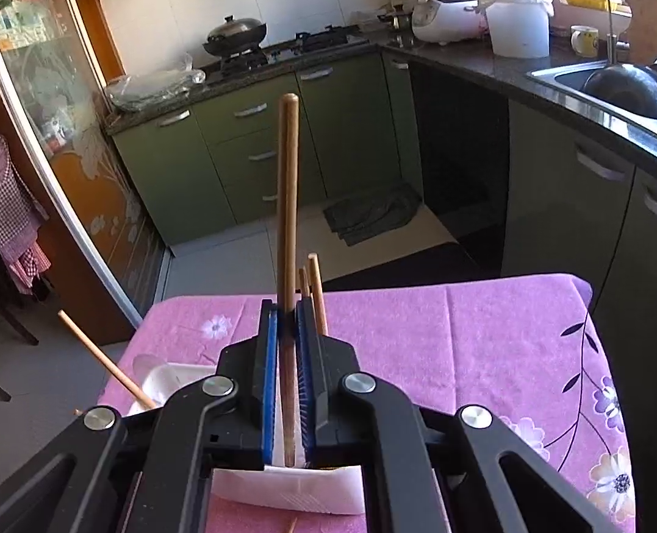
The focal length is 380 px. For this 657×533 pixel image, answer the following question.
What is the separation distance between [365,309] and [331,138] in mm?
1379

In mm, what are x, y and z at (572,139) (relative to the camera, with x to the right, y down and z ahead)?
(500, -231, 608)

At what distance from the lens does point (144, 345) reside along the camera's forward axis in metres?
0.469

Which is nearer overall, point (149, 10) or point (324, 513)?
point (324, 513)

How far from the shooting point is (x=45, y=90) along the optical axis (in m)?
0.954

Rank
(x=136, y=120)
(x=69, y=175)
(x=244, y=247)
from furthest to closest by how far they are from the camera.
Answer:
1. (x=244, y=247)
2. (x=136, y=120)
3. (x=69, y=175)

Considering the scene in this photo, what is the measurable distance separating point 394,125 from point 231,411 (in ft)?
5.910

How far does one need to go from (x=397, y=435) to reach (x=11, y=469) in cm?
177.5

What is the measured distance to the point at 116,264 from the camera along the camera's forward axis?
1309mm

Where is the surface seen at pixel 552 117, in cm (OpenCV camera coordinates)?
(47.8, -28.8, 63.8)

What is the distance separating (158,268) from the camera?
1.730 m

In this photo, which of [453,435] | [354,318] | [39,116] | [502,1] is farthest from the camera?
[39,116]

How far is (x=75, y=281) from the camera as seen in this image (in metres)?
1.212

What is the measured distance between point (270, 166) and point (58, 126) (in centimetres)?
96.4

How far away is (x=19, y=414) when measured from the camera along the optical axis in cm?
118.6

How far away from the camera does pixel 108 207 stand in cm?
134.6

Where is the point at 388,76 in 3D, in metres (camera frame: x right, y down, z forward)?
(0.287, -0.822, 1.491)

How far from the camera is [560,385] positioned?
1.025 feet

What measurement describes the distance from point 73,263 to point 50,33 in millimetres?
955

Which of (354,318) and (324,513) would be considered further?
(354,318)

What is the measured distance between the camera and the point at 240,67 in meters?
1.524

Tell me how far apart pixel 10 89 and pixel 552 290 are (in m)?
1.359
